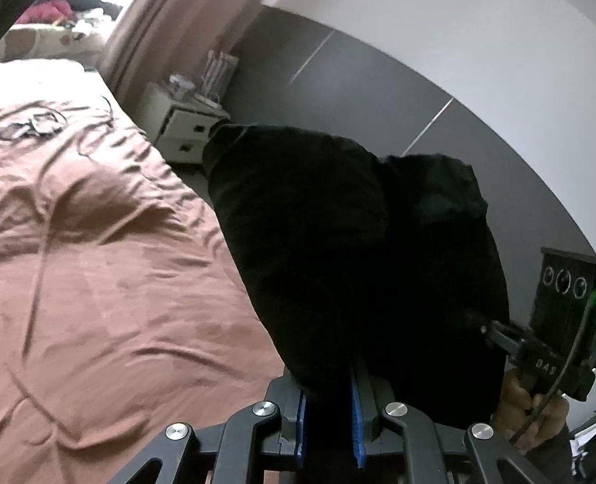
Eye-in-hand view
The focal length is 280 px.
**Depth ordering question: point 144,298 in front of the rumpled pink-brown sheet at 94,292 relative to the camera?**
No.

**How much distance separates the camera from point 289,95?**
Roughly 1.296 m.

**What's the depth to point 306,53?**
Roughly 1.213 m.

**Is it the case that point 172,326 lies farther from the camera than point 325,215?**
Yes.

